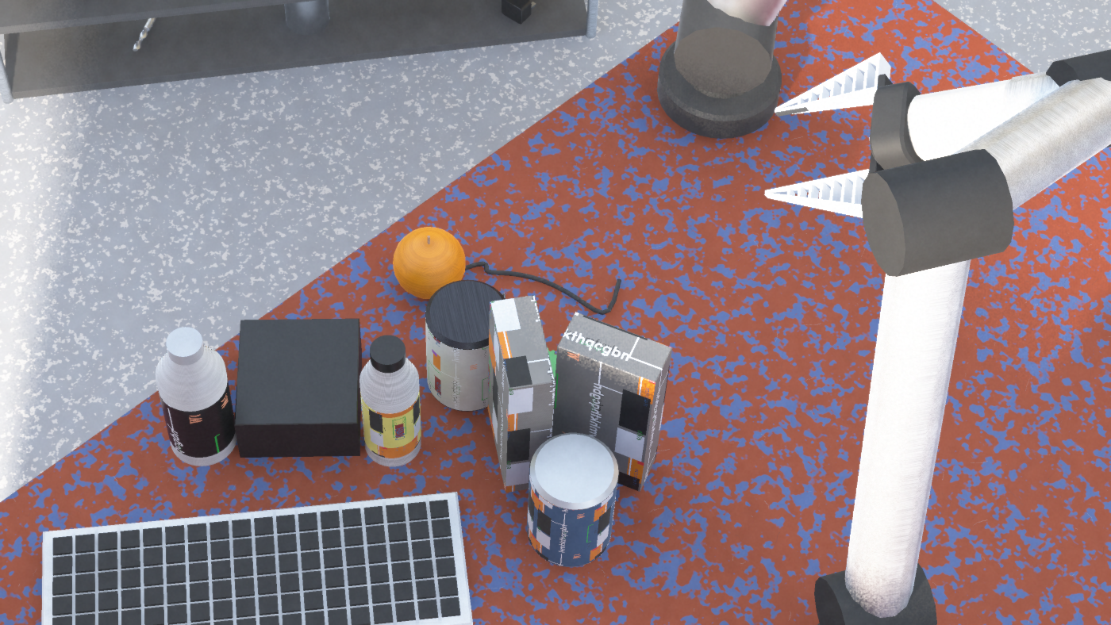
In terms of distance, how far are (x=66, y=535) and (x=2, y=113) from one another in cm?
134.2

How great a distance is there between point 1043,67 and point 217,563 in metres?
1.779

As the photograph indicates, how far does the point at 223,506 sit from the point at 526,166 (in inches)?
18.46

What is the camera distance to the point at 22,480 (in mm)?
2605

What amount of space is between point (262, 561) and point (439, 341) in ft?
0.793

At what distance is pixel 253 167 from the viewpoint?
2907 mm

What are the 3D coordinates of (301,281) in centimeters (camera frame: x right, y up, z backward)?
(-34.9, 4.3, -279.7)

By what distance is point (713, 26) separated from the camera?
192.9cm

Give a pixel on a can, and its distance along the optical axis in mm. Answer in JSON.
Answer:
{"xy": [571, 499], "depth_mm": 1679}

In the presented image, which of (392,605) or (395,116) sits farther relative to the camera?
(395,116)

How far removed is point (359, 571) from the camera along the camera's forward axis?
1.738 meters

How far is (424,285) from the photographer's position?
1.881m

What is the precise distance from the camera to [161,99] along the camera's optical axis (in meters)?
2.972

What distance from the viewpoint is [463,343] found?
1764 millimetres

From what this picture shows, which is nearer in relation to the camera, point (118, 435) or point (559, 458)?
point (559, 458)

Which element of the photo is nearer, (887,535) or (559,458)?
(887,535)

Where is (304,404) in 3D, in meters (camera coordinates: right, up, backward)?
(-0.220, -0.081, -1.784)

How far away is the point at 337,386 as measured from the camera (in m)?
1.796
